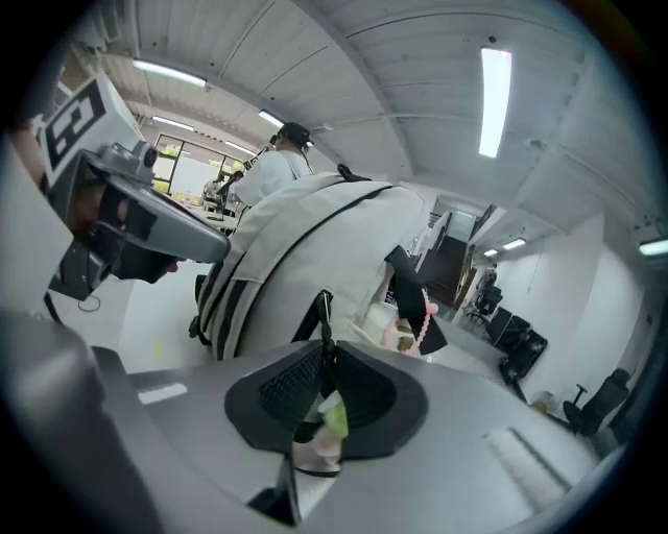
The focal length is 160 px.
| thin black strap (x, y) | (325, 313) |
